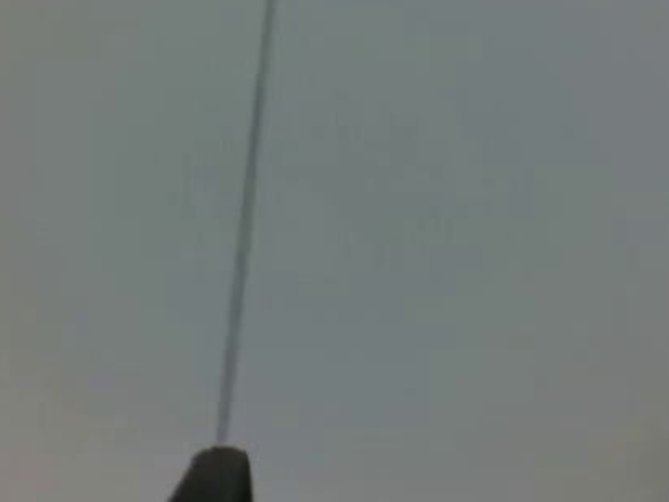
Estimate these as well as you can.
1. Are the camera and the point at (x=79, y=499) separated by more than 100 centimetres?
no
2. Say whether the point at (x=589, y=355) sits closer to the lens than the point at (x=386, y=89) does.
no
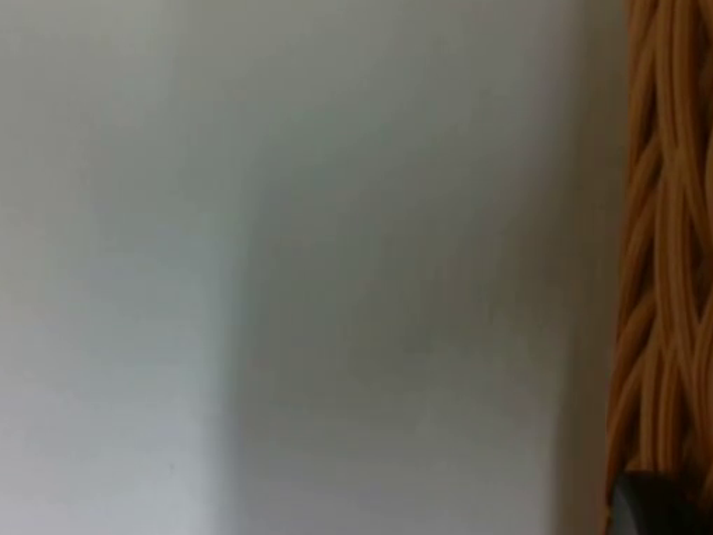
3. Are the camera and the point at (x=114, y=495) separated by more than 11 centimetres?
yes
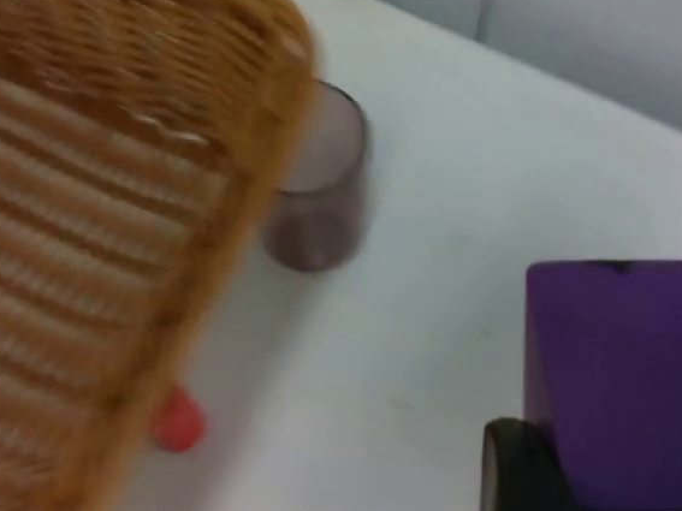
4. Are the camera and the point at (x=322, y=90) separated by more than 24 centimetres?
yes
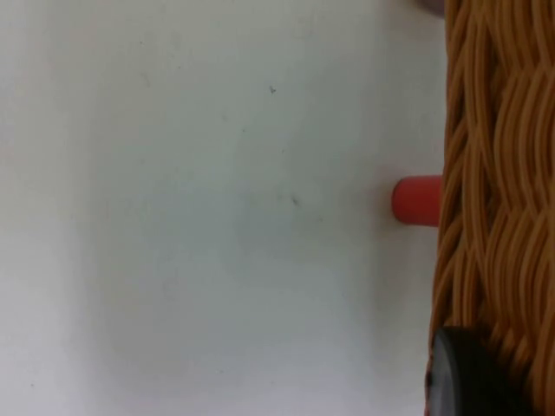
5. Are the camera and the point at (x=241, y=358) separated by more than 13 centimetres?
yes
